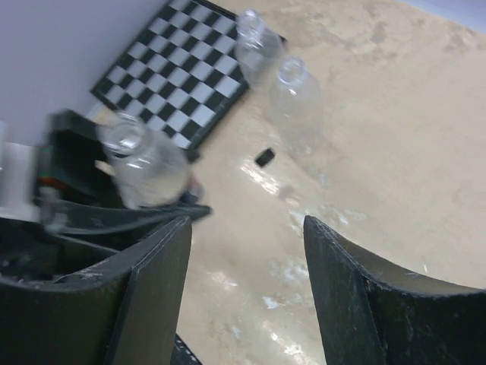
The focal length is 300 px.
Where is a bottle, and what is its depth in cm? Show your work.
Position in the image: (259, 51)
Endpoints: (235, 50), (283, 50)
Size in pixels = 283 - 235 = 48 px
Physical size: about 6.5 cm
Depth = focal length * physical size / size in pixels = 300 * 6.5 / 48 = 40.6 cm
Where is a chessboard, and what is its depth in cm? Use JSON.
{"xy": [176, 79], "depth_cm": 60.0}
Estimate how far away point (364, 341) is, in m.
0.073
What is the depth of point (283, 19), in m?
0.601
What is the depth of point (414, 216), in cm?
43.6
